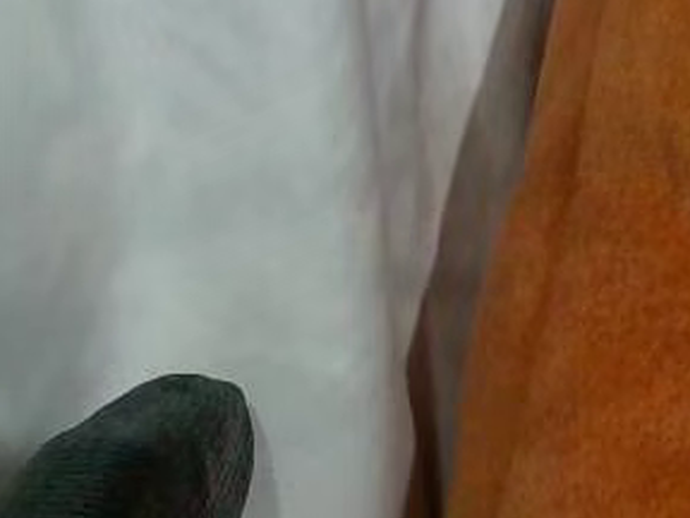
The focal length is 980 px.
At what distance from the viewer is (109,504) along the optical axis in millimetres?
75

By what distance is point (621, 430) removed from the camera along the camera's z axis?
100 millimetres

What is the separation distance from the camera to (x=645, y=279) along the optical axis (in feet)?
0.346

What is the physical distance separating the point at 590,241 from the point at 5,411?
0.068 meters

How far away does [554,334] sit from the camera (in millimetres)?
106

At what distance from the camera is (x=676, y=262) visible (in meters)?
0.105

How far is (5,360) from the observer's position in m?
0.113

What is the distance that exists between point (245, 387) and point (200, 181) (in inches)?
1.07

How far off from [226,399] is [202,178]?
0.031m

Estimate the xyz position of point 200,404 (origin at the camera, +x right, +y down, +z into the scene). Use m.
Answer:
(-0.015, 0.015, 0.103)

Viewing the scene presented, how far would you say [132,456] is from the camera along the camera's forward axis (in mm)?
82

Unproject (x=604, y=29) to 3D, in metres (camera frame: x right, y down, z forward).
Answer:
(0.032, -0.029, 0.118)

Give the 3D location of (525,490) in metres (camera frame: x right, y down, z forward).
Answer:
(0.019, 0.025, 0.101)

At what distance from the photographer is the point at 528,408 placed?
104mm

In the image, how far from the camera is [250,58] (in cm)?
13.1
